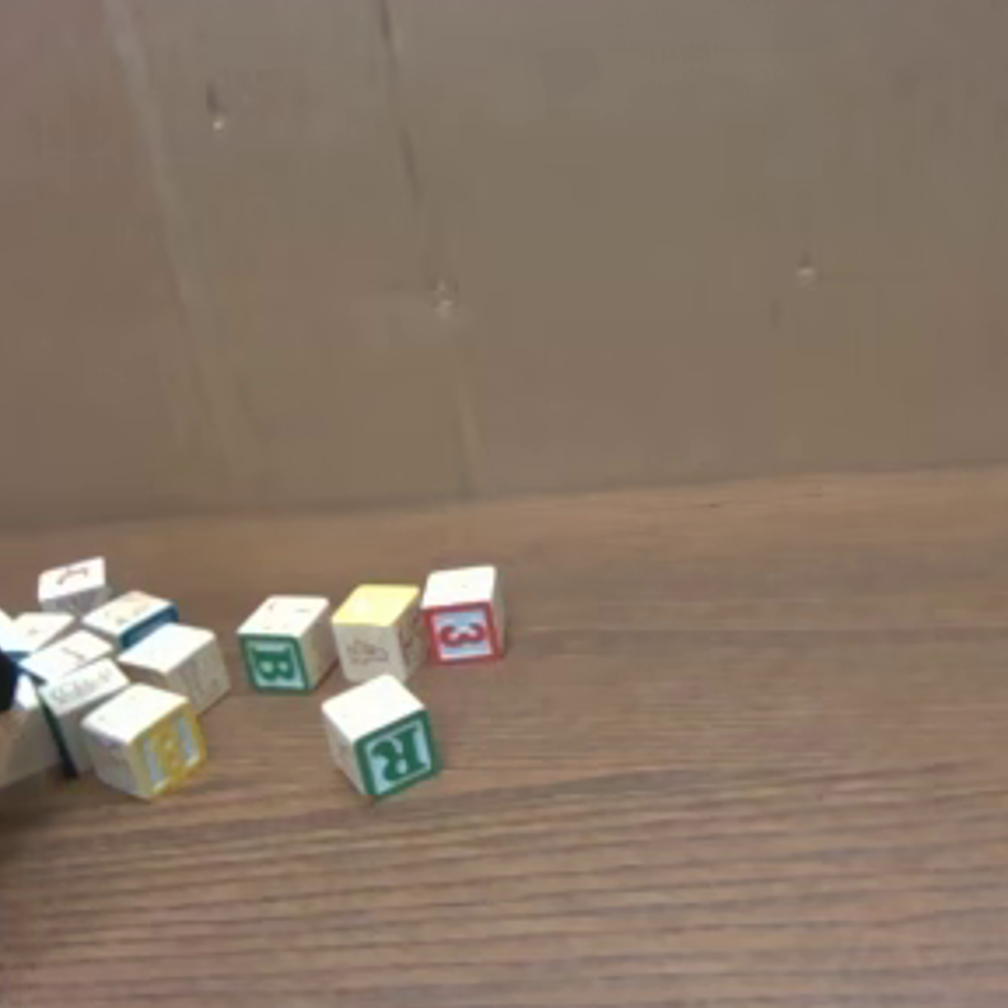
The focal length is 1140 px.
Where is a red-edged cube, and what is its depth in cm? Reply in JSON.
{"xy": [463, 600], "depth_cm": 48.3}
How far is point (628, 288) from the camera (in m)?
0.592
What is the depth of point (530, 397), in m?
0.624
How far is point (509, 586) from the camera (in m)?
0.551
